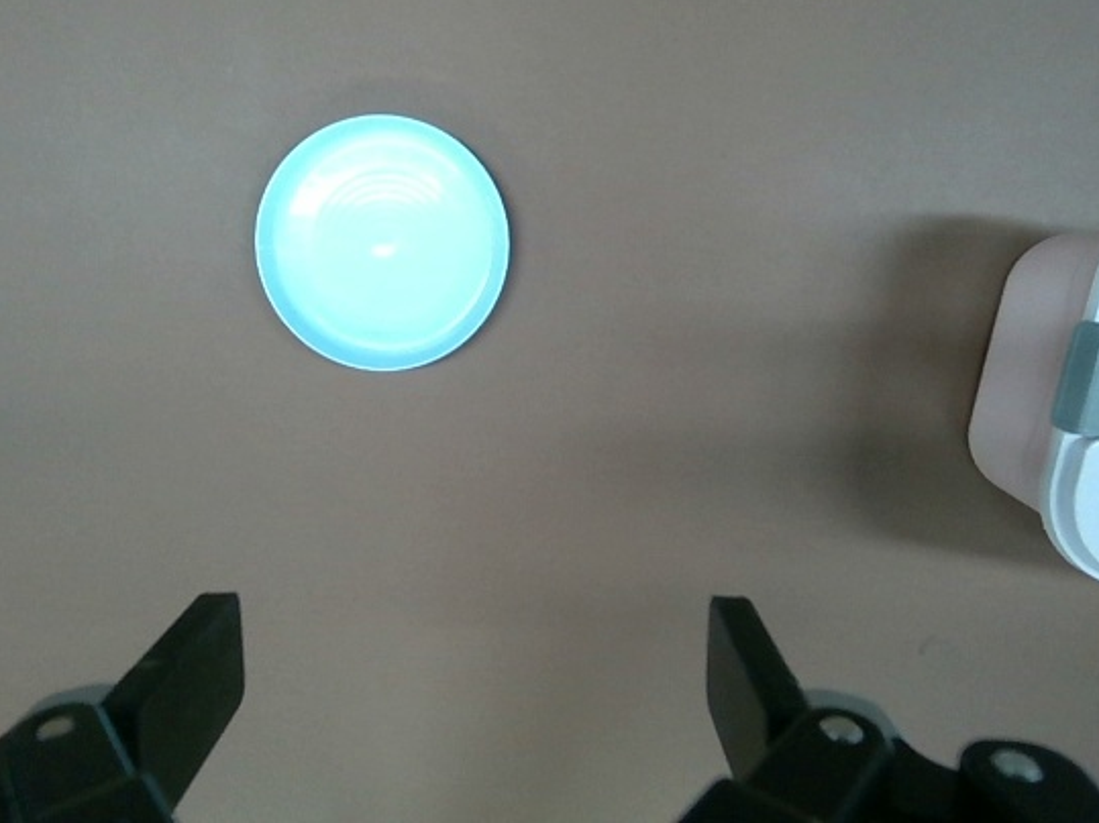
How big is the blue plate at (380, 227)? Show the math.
Actual size ≈ 18.4 cm
Edge pixels: (255, 242), (508, 242)
Apparent size = 508 - 255 = 253 px
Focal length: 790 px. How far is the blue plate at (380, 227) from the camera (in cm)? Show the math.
Depth = focal length · actual size / apparent size = 790 · 18.4 / 253 = 57.5 cm
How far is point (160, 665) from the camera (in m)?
0.121
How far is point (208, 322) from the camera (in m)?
0.600
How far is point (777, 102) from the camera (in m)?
0.577
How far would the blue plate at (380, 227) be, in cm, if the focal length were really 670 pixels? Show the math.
Depth = focal length · actual size / apparent size = 670 · 18.4 / 253 = 48.7 cm
